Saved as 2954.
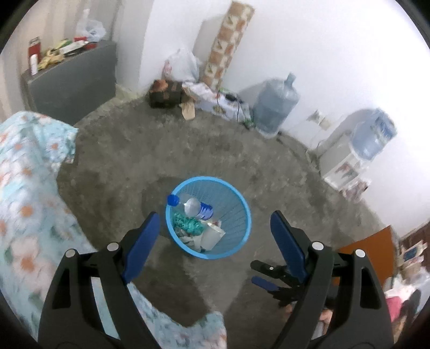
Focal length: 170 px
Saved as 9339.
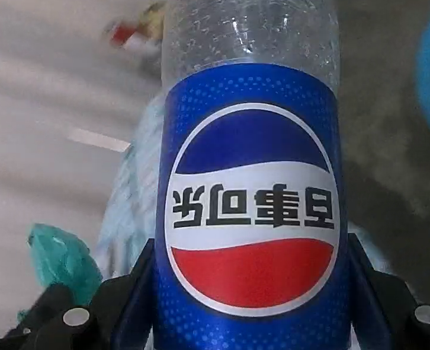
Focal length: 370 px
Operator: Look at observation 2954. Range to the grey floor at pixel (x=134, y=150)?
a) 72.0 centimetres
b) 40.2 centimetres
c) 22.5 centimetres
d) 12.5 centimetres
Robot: a
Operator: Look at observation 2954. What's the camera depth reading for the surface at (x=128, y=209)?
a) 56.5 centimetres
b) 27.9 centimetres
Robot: a
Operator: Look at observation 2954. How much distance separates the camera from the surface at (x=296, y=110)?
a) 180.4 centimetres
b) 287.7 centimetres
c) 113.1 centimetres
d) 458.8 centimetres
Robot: c
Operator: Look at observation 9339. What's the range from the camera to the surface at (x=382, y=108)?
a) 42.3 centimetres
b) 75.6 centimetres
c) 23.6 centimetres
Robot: b
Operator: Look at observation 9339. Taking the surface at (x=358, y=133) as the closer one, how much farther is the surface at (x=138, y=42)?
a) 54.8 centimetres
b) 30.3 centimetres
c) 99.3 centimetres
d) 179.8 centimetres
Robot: b
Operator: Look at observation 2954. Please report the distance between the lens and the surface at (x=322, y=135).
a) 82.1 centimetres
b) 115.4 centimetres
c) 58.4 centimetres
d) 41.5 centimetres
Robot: b
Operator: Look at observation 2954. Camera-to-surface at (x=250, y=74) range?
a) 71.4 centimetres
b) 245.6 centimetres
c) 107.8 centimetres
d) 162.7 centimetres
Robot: c
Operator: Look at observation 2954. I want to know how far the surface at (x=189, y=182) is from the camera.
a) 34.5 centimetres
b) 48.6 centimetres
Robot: b
